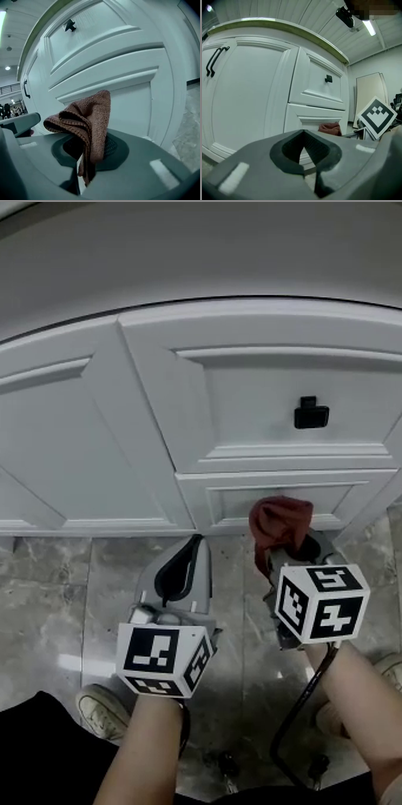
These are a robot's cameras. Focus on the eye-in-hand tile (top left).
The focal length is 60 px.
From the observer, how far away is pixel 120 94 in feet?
0.32

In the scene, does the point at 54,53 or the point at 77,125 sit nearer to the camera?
the point at 77,125

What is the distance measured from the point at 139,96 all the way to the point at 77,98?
0.400 ft

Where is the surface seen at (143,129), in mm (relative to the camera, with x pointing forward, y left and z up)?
(108, -94, -63)

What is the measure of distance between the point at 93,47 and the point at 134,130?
0.18m

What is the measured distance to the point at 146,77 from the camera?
7.6cm

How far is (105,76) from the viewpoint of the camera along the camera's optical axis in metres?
0.09

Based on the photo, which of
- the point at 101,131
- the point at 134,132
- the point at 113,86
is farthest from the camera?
the point at 134,132

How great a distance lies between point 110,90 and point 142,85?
5.3cm

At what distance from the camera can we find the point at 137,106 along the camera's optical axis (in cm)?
9.8

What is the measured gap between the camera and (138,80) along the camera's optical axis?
82 millimetres

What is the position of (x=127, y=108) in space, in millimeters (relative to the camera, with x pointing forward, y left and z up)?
(103, -50, -15)

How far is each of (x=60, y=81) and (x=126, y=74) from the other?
0.14 meters

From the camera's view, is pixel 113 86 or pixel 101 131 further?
pixel 113 86

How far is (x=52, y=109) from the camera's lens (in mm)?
166

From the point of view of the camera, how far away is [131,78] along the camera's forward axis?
0.269 feet

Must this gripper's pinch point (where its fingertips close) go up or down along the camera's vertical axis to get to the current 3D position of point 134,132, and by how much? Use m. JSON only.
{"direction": "down", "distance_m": 0.024}

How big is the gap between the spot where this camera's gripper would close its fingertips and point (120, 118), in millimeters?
62

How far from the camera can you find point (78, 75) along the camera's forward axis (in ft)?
0.33

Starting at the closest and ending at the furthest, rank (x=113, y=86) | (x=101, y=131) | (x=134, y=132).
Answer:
(x=101, y=131)
(x=113, y=86)
(x=134, y=132)

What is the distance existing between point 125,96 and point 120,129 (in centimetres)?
7.5

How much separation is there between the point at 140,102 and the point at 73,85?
13.0cm

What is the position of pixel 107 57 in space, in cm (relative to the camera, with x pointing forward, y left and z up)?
(8.4, -1.3, 6.9)

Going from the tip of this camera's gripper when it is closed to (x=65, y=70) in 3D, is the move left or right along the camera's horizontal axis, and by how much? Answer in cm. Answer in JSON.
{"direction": "left", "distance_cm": 5.4}

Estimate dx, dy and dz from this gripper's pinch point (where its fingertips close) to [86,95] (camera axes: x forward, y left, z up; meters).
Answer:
(0.006, 0.009, 0.057)

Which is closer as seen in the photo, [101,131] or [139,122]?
[101,131]

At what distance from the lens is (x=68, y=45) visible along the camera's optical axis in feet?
0.30
